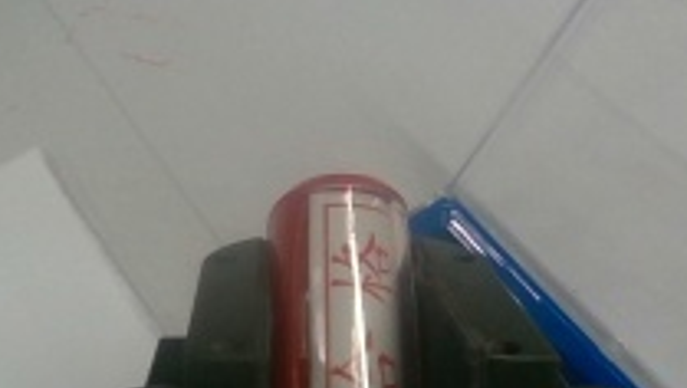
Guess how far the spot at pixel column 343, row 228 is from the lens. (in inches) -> 3.8 inches
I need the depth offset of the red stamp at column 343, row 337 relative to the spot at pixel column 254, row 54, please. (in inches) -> -7.7 inches
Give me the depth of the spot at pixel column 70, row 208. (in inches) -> 8.9 inches
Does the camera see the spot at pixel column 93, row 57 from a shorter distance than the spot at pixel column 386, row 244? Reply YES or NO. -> NO
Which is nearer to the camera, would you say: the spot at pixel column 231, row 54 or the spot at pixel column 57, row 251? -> the spot at pixel column 57, row 251
